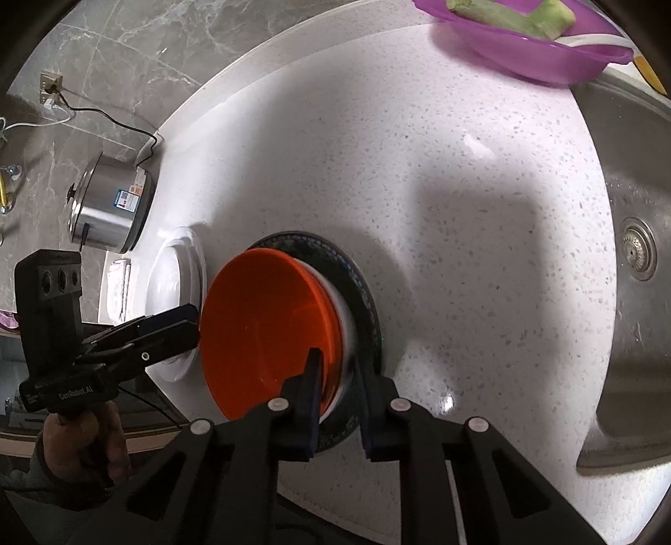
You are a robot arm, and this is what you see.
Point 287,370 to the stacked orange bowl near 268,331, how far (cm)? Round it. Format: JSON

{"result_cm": 3}

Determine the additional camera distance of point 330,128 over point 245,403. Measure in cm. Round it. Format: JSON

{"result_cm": 6}

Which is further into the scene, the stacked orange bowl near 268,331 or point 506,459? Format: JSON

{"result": "stacked orange bowl near 268,331"}

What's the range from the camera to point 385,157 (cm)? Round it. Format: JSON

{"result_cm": 18}

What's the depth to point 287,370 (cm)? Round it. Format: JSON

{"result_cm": 17}

